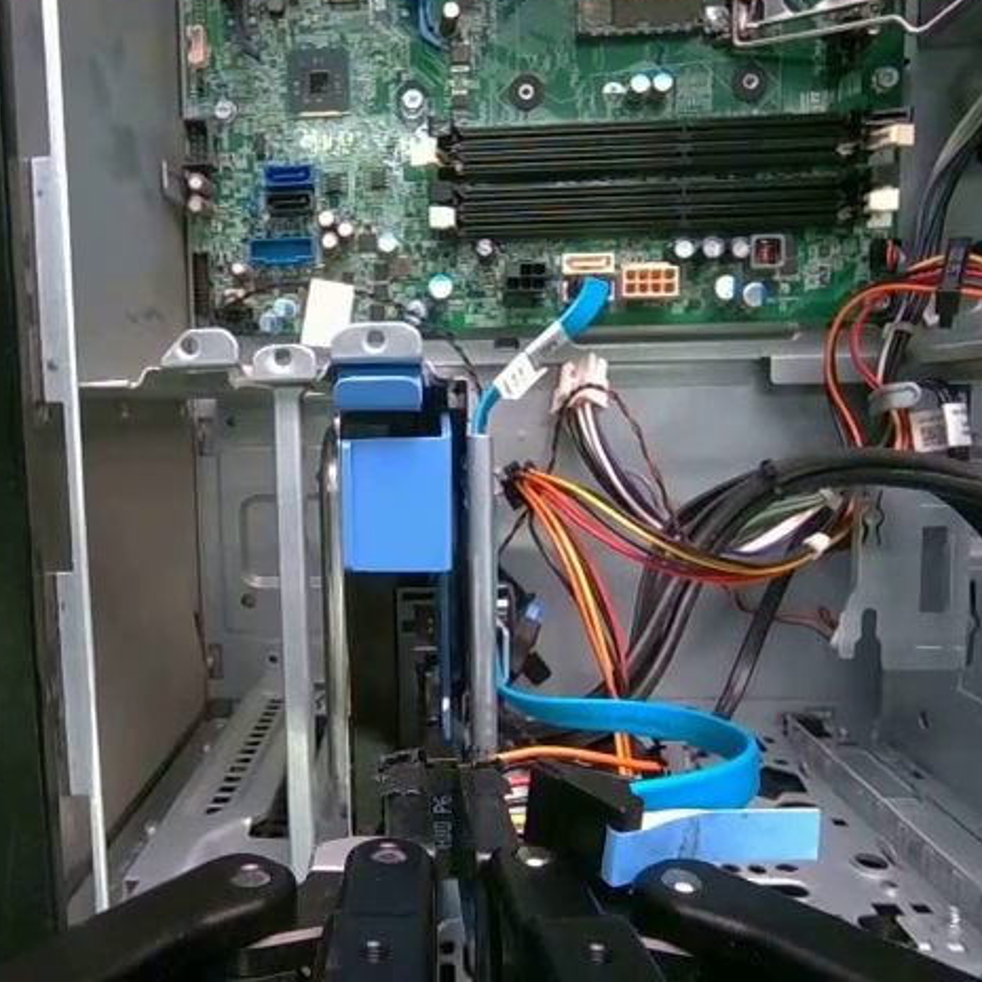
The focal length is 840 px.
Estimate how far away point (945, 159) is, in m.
0.272
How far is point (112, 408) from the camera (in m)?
0.236
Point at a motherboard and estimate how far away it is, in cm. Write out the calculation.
Pixel: (457, 142)
Endpoints: (186, 150), (896, 150)
Size in the image = 896 - 186 = 710 px
Real size: about 24.0 cm
Distance from the camera = focal length * real size / size in the image = 840 * 24.0 / 710 = 28.4 cm
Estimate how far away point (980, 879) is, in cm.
20.3
